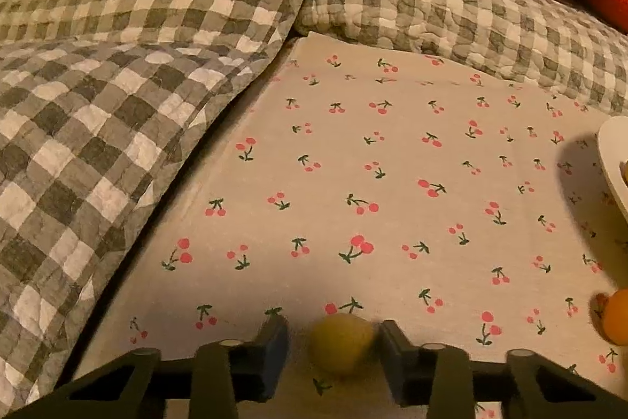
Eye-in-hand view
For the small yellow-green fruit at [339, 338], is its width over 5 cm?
no
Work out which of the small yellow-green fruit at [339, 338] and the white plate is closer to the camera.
the small yellow-green fruit
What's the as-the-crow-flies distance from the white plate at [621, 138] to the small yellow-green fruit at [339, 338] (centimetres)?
about 27.0 cm
